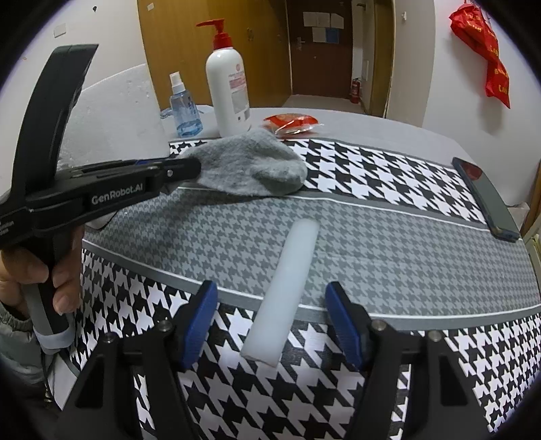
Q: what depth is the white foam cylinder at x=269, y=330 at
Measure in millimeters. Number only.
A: 112
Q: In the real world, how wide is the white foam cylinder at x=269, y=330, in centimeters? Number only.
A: 2.2
